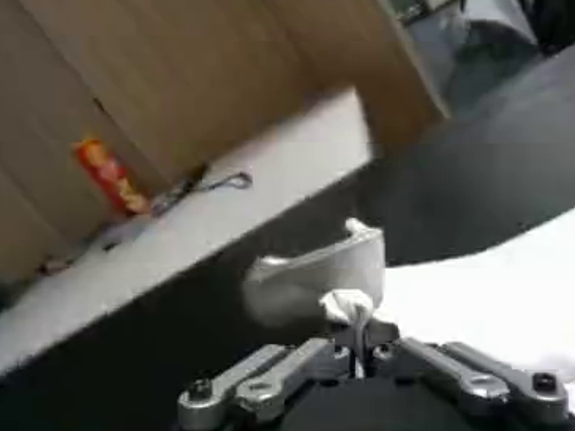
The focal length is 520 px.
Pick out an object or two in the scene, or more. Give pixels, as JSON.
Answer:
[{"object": "white fabric", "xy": [351, 305]}]

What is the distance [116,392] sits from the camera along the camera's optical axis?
1.726 ft

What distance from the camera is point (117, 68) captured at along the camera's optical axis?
4.385 feet

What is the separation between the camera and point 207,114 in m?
1.405

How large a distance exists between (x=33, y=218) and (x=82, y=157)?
596 millimetres

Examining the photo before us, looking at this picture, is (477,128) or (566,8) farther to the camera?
(566,8)

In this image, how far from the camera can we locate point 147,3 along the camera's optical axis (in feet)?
4.241

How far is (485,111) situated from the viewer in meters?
0.536

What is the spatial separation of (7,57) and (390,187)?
1.226m

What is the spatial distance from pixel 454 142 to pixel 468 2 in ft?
10.436

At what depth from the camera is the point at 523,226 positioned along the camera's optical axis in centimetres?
34.5

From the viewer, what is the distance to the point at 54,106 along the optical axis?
1.390 m

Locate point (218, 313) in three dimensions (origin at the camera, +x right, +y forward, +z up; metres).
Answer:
(-0.067, 0.529, -0.097)

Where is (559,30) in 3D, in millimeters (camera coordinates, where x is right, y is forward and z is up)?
(842, 1527, 571)

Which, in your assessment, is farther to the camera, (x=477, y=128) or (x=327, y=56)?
(x=327, y=56)

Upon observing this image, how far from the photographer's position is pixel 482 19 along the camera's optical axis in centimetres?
319.1

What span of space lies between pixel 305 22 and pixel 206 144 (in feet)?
1.379

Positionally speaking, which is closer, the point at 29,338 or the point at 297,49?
the point at 29,338
